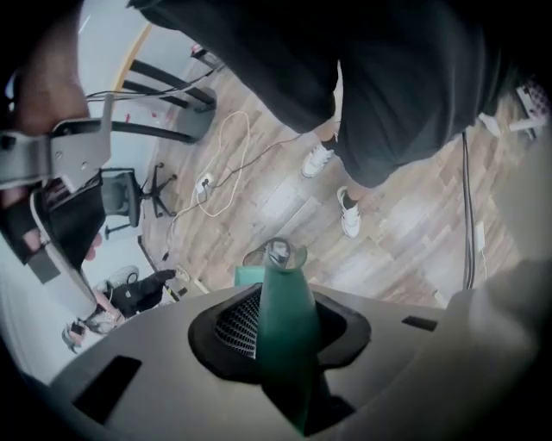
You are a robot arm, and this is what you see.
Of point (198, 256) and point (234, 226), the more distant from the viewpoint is point (198, 256).
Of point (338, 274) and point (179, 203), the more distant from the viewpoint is point (179, 203).
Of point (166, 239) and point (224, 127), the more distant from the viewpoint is point (166, 239).
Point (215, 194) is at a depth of 98.1 cm.
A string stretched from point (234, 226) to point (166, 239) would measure 128.2 cm.
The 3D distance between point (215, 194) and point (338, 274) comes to 109.4 cm.
